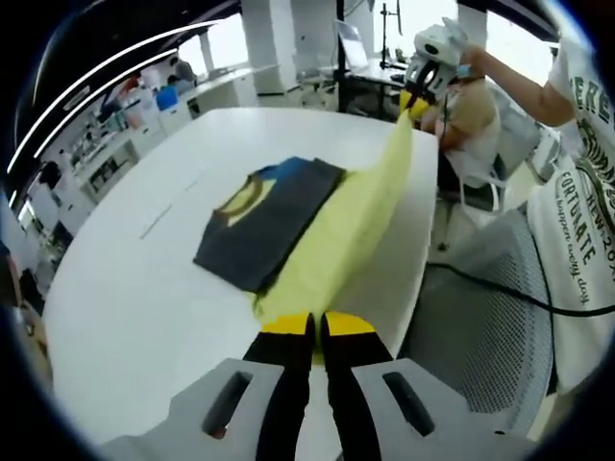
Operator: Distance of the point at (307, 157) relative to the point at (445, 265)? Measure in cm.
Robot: 39.4
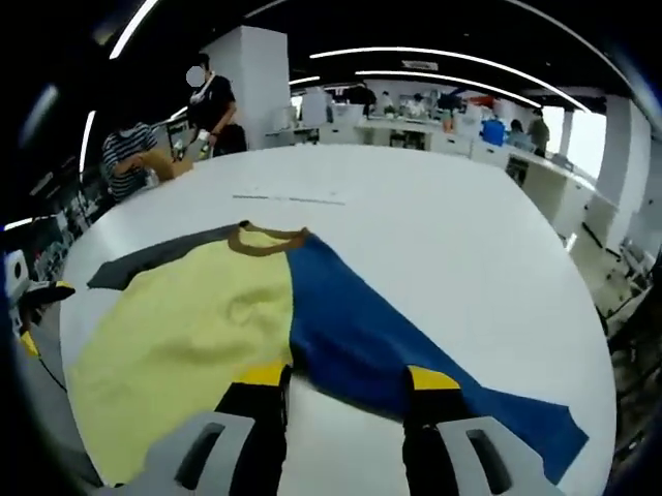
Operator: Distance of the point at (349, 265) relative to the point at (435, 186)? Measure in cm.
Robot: 34.5
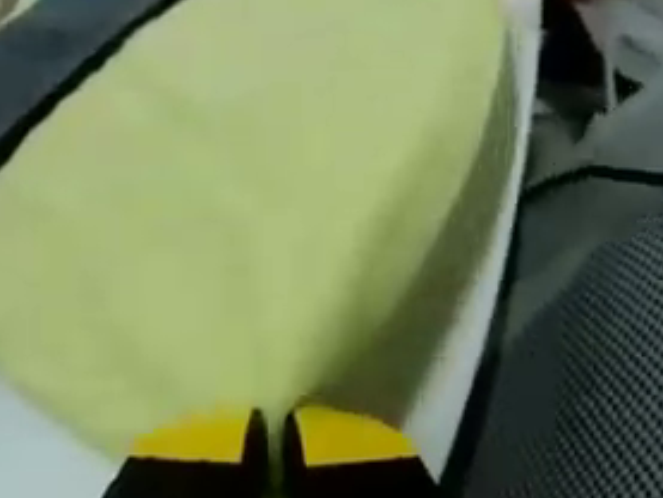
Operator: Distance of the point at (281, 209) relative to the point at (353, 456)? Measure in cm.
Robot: 13.6
